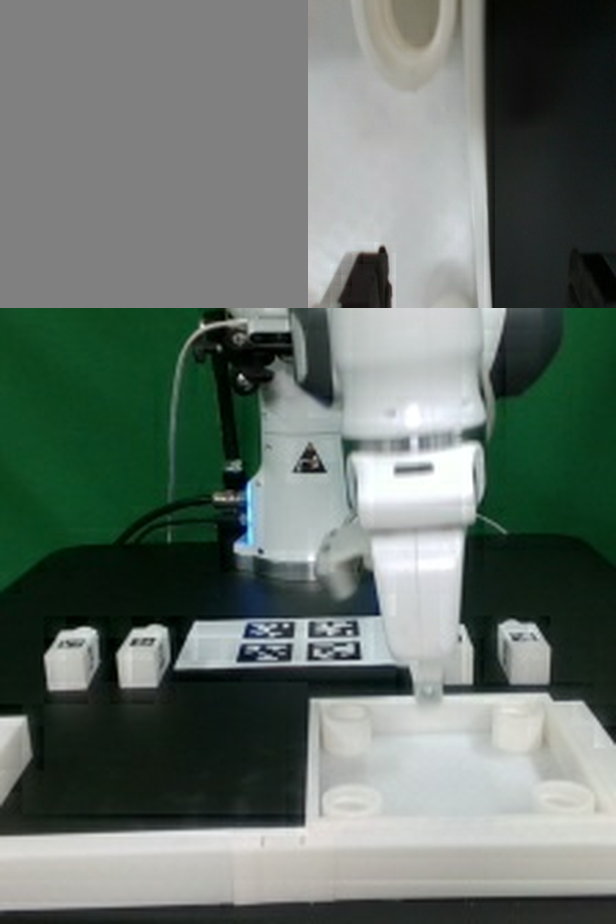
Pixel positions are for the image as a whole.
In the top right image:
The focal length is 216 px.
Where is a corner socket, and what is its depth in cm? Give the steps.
Location: (407, 35)
Edges: (360, 45), (450, 45)
Apparent span = 450 - 360 = 90 px
Actual span ≈ 4.4 cm
Depth = focal length * actual span / apparent span = 216 * 4.4 / 90 = 10.6 cm
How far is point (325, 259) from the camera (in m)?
0.141
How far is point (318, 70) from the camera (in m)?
0.112
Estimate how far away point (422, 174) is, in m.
0.129
